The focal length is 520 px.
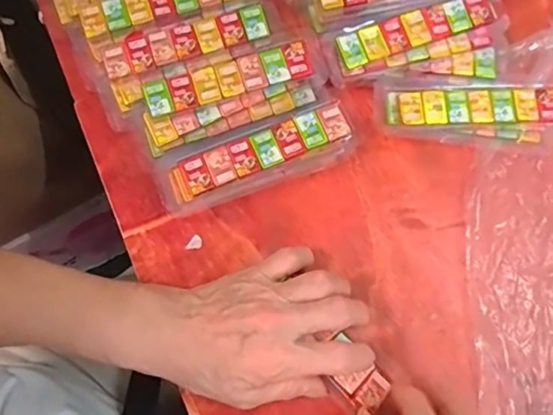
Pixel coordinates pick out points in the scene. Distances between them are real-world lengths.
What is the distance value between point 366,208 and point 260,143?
0.095m

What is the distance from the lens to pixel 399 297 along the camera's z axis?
373 millimetres

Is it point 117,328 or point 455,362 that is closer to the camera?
point 117,328

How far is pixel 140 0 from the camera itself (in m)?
0.384

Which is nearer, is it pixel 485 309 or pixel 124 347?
pixel 124 347

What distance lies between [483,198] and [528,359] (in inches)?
4.67

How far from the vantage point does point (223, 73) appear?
0.371 meters

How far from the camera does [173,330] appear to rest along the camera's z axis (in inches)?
12.44

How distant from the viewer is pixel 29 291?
31.7cm

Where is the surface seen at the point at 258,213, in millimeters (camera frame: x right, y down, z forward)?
(-13, 4, 381)

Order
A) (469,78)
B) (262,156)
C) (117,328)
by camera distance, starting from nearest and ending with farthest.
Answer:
(117,328), (262,156), (469,78)

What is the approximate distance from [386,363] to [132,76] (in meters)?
0.271

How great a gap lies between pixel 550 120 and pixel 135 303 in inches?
12.69

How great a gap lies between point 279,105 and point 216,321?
6.47 inches

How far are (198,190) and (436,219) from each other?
0.581 feet

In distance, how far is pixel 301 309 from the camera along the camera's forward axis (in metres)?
0.322

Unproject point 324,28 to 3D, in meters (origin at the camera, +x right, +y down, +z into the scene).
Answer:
(0.038, -0.140, 0.403)

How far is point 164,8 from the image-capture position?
38.5cm

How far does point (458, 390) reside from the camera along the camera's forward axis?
1.165 ft

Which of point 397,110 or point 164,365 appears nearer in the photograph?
point 164,365

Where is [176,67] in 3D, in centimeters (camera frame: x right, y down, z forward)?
(-7.2, -10.0, 37.2)

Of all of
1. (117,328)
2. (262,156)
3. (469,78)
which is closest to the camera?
(117,328)

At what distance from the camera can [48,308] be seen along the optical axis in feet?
1.029
